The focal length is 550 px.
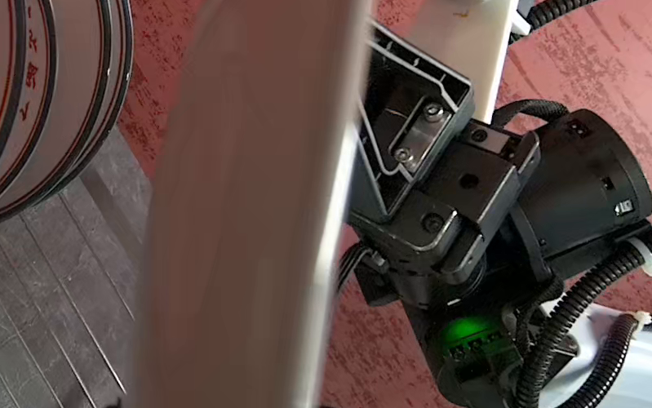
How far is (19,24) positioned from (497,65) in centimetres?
20.5

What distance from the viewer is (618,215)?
0.998ft

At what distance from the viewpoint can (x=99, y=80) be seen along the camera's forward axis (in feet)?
0.889

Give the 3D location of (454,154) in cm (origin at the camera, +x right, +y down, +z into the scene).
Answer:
(4.8, -2.0, 24.5)

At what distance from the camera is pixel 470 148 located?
0.246m

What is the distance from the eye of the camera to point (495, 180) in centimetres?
24.0

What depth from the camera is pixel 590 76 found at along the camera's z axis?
725mm

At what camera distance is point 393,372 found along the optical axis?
79.9cm

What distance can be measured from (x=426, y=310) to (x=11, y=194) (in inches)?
8.88

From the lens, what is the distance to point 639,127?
2.408ft

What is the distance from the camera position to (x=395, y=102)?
9.29 inches

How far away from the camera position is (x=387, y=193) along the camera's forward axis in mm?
229

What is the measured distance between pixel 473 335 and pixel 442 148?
11.5 cm

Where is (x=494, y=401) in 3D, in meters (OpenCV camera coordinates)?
(0.077, 0.089, 0.330)

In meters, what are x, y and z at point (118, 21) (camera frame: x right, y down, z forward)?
(-0.113, -0.094, 0.280)

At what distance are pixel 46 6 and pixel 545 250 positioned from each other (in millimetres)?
266

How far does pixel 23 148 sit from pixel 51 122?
21 mm
